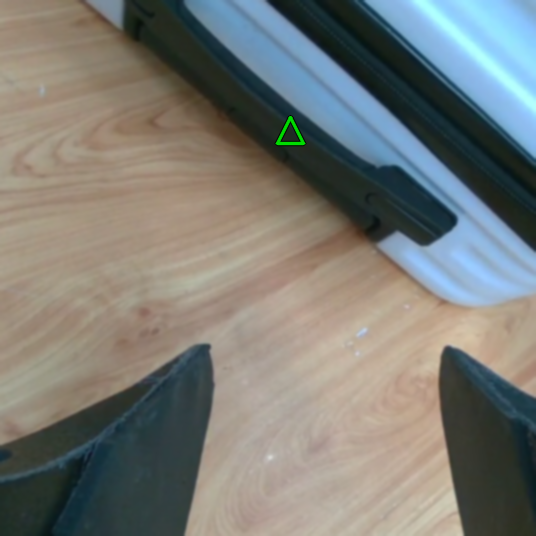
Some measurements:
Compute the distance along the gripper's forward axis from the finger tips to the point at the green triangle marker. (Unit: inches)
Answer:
5.2 in
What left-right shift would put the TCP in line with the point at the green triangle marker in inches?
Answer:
0.7 in left
